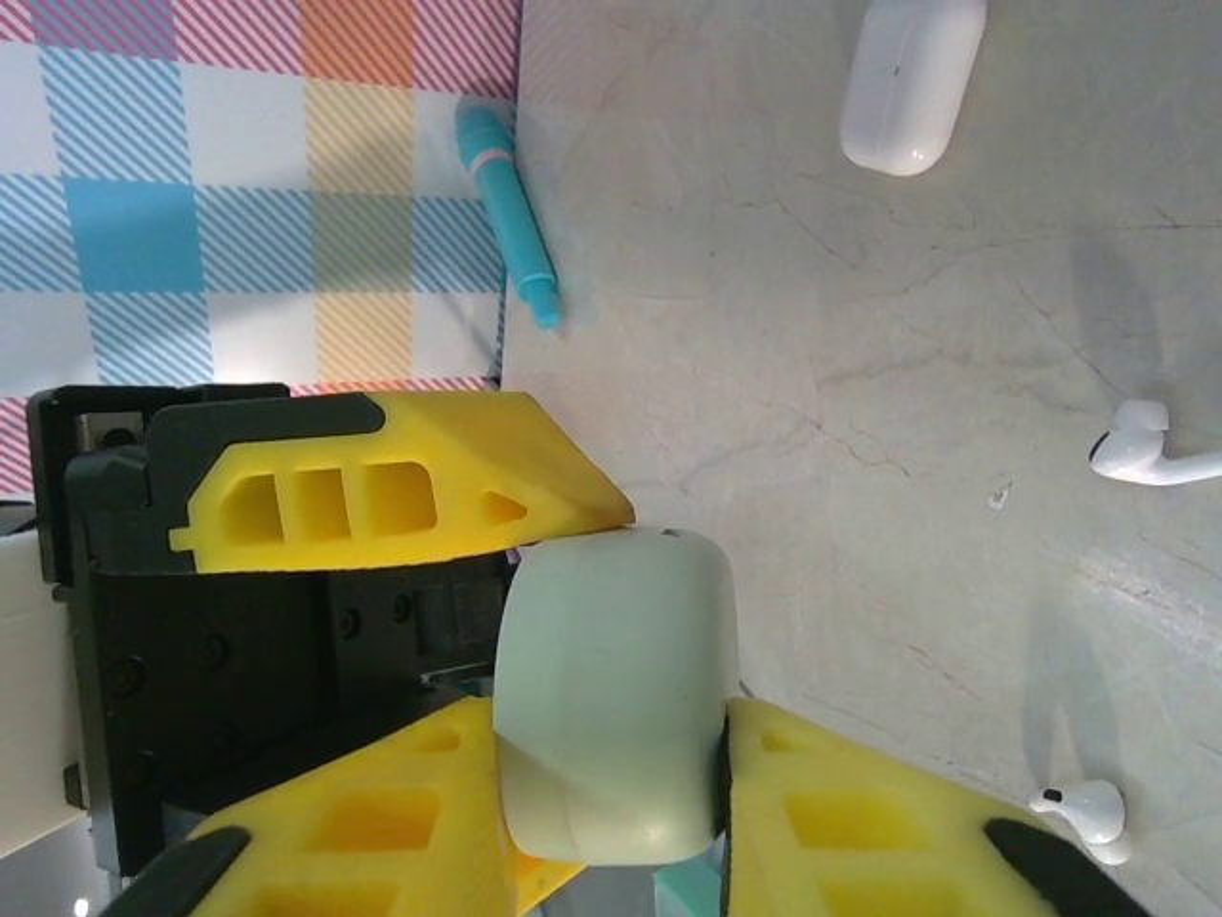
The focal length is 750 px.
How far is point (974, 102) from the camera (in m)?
0.240
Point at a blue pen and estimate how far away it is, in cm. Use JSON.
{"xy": [485, 148], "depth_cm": 61.7}
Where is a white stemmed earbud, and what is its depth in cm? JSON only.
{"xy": [1127, 453], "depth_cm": 19.8}
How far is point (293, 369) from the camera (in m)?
0.688
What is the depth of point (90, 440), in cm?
12.9
